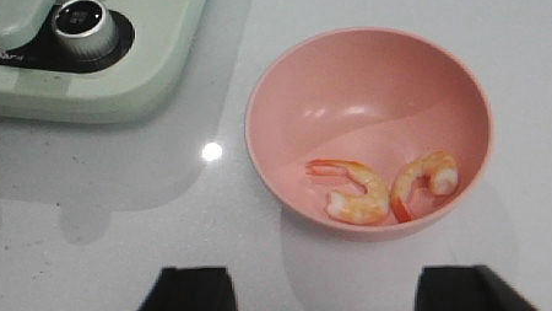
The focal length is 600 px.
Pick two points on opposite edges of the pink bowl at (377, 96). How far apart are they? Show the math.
Actual size ≈ 13.0 cm
Opposite edges: (261, 77), (473, 183)
Apparent size = √((473 − 261)² + (183 − 77)²) = 237 px
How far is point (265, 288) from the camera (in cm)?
33.4
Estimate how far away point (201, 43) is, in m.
0.434
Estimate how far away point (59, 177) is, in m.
0.378
